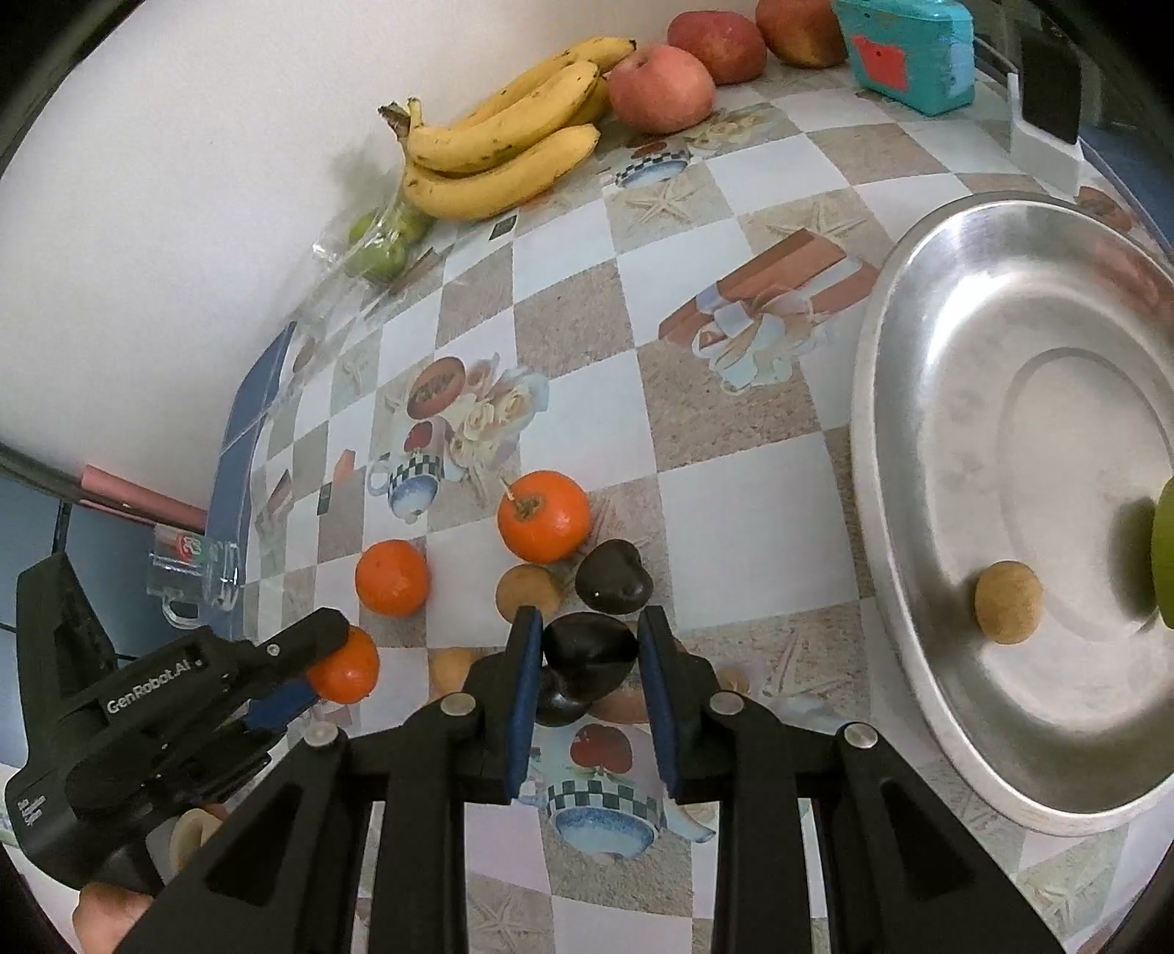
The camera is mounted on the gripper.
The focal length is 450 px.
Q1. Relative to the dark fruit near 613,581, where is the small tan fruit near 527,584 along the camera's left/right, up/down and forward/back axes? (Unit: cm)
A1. Left 3.2 cm, then down 0.4 cm, then forward 1.6 cm.

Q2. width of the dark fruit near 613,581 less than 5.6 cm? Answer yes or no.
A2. Yes.

